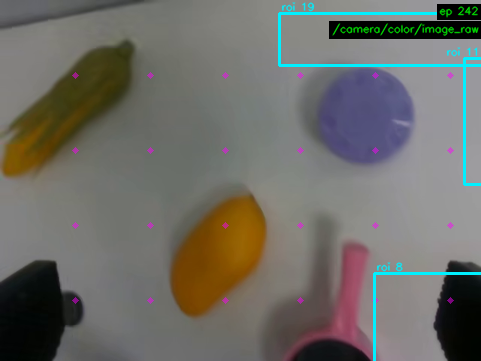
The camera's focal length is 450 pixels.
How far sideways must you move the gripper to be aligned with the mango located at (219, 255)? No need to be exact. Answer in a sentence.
In the left-right direction, the mango located at (219, 255) is displaced from the claw by 20 mm to the left.

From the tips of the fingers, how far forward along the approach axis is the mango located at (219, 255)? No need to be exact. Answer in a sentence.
The forward offset of the mango located at (219, 255) from the gripper's fingertips along the approach axis is 242 mm.

